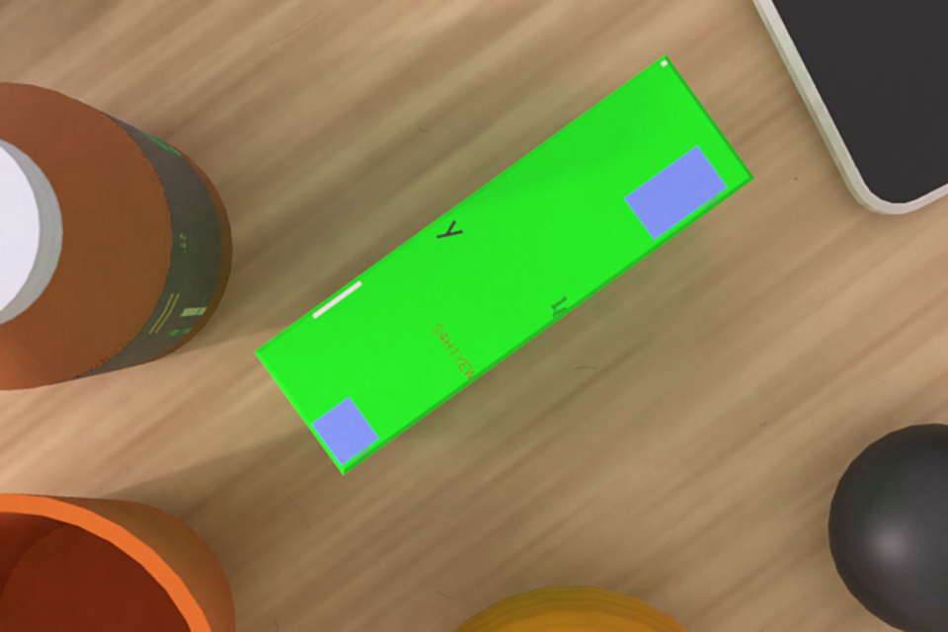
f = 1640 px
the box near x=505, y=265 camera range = 27.7 cm.
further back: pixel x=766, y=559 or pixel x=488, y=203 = Pixel x=766, y=559.
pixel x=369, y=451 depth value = 27.7 cm.
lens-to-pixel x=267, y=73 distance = 34.7 cm.
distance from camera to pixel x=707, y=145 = 27.6 cm.
